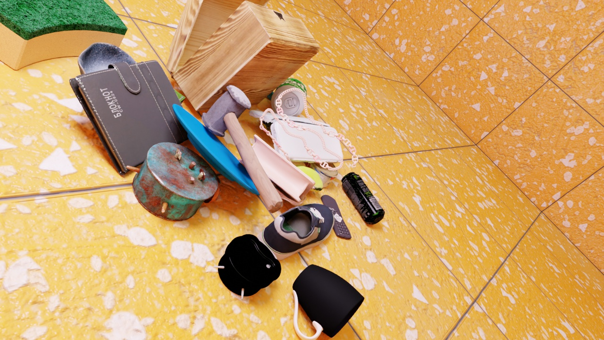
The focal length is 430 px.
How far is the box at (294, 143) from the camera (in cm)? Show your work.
Endpoints: (249, 114), (333, 127)
Real size ~ 20.0 cm
Apparent size = sqrt((333 - 249)**2 + (127 - 114)**2) = 85 px
Distance = focal length * real size / apparent size = 430 * 20.0 / 85 = 101.2 cm
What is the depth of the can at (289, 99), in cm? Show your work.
Endpoints: (289, 78), (289, 115)
Real size ~ 10.1 cm
Apparent size = 115 - 78 = 37 px
Distance = focal length * real size / apparent size = 430 * 10.1 / 37 = 117.4 cm
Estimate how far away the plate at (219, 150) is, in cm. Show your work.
Endpoints: (172, 106), (258, 194)
Real size ~ 22.4 cm
Apparent size = sqrt((258 - 172)**2 + (194 - 106)**2) = 123 px
Distance = focal length * real size / apparent size = 430 * 22.4 / 123 = 78.3 cm
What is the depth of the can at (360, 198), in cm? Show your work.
Endpoints: (346, 174), (378, 222)
Real size ~ 14.2 cm
Apparent size = sqrt((378 - 346)**2 + (222 - 174)**2) = 58 px
Distance = focal length * real size / apparent size = 430 * 14.2 / 58 = 105.3 cm
